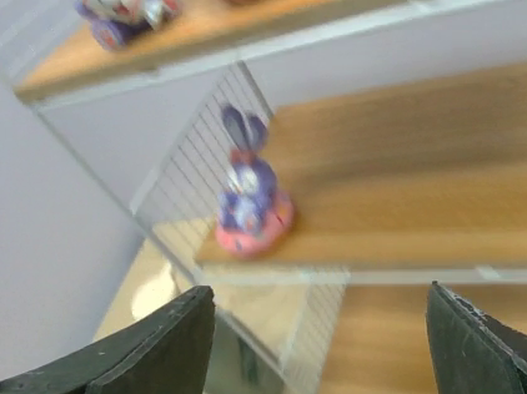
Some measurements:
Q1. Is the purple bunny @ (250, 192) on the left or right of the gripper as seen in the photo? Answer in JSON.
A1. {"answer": "left"}

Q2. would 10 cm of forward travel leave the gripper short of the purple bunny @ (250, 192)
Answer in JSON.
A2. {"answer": true}

